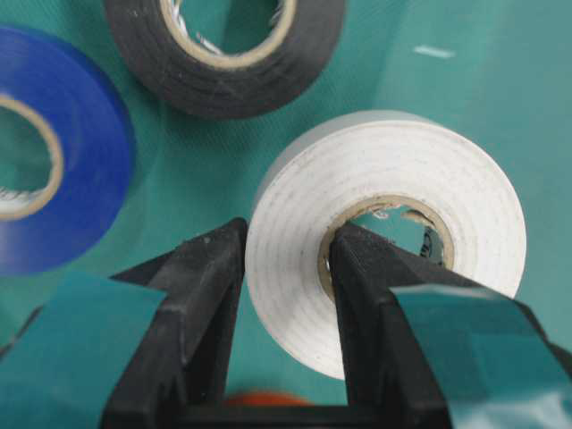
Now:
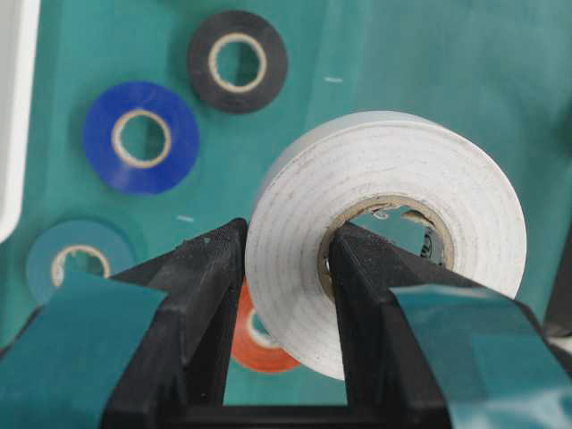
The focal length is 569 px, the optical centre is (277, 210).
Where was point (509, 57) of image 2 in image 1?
out of view
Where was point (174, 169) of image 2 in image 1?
[72, 226]
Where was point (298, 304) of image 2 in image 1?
moved
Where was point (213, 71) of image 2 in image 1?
[167, 12]
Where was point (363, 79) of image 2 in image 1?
[489, 54]
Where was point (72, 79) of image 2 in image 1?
out of view
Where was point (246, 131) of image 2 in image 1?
[235, 146]
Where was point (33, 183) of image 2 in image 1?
out of view
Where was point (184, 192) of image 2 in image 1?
[101, 259]
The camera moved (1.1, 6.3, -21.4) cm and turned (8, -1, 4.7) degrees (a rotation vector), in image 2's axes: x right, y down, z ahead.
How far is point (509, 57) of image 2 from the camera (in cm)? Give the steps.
In image 1: out of view, so can't triangulate
Depth by eye: about 43.4 cm
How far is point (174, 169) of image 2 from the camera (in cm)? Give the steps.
In image 1: (72, 226)
Lens distortion: small
Corrected for the turn = (72, 226) rotated by (-8, 1, -4.7) degrees = (85, 323)
Disparity in y = 323 - 169 = 154 px
Pixels from centre = 323 - 210 = 113 px
Depth = (focal length * move down - pixels from centre * move ahead) / disparity = (569 * 6.3 - 113 * (-21.4)) / 154 = (3584.7 - (-2418.2)) / 154 = 6002.9 / 154 = 39.0 cm
